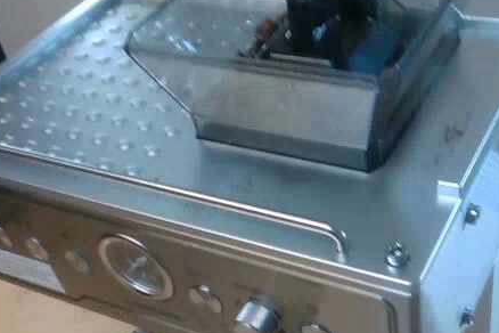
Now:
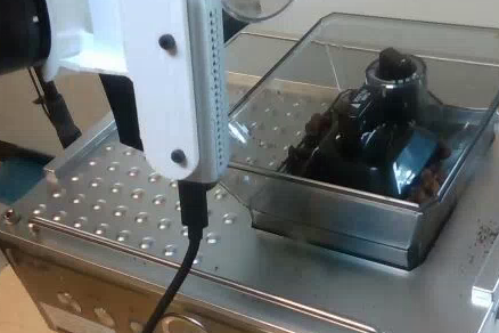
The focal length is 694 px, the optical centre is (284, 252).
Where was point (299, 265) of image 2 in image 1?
[247, 173]
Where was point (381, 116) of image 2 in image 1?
[334, 9]
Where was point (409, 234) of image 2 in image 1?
[367, 122]
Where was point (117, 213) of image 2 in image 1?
[48, 131]
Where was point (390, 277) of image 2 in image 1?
[348, 181]
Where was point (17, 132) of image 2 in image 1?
out of view
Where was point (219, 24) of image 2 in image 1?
out of view
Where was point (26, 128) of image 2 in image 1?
out of view
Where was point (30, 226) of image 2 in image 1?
out of view
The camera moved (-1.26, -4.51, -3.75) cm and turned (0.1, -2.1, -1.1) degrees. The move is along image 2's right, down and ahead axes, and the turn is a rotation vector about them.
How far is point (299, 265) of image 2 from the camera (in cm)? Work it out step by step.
In image 1: (247, 173)
Lens distortion: small
With the camera's turn undone = (247, 173) rotated by (-0.1, 2.1, 1.1) degrees = (274, 174)
Shift in y = 174 − 265 = -91 px
Pixels from centre = 174 − 252 = -78 px
Depth = (focal length × move down − pixels from centre × move ahead) / shift = (694 × (-4.51) − (-78) × (-3.75)) / (-91) = (-3129.94 − 292.5) / (-91) = -3422.44 / (-91) = 37.6 cm
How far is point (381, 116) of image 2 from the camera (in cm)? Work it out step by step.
In image 1: (334, 9)
Lens distortion: small
With the camera's turn undone = (334, 9) rotated by (-0.1, 2.1, 1.1) degrees = (364, 11)
Shift in y = 11 − 116 = -105 px
Pixels from centre = 11 − 252 = -241 px
Depth = (focal length × move down − pixels from centre × move ahead) / shift = (694 × (-4.51) − (-241) × (-3.75)) / (-105) = (-3129.94 − 903.75) / (-105) = -4033.69 / (-105) = 38.4 cm
